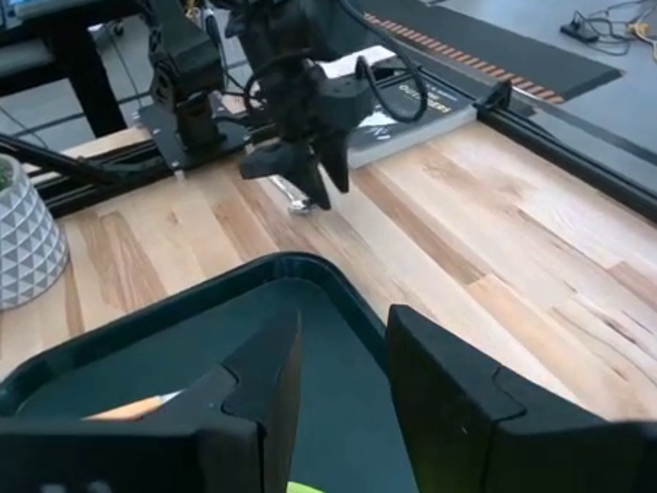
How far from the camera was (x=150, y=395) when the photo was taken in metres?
0.416

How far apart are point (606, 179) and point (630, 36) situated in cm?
319.4

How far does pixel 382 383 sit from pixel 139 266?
31.4 centimetres

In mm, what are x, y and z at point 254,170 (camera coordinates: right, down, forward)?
(-73, -75, 458)

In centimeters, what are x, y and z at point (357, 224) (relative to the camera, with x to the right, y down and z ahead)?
(3.4, -2.7, 56.5)

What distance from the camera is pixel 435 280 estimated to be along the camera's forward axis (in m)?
0.493

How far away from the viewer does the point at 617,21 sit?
10.647ft

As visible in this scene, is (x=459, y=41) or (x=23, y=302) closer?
(x=23, y=302)

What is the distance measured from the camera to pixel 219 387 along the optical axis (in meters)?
0.066

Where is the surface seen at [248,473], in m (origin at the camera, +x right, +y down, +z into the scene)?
(-0.009, 0.026, 0.052)

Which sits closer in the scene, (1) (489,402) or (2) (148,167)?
(1) (489,402)

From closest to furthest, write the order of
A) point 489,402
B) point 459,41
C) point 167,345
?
point 489,402 < point 167,345 < point 459,41

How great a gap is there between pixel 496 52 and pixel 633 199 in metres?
2.881

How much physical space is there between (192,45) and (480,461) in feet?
1.980

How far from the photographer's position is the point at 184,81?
578 millimetres

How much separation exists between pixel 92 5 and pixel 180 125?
0.506 m

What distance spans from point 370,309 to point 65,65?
910 millimetres

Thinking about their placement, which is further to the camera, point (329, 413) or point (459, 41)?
point (459, 41)

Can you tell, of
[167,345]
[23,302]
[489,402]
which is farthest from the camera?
[23,302]

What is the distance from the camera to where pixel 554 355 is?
42.1 centimetres

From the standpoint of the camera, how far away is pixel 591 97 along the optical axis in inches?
101.13

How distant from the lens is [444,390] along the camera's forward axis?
0.235 feet

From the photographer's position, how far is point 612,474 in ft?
0.130
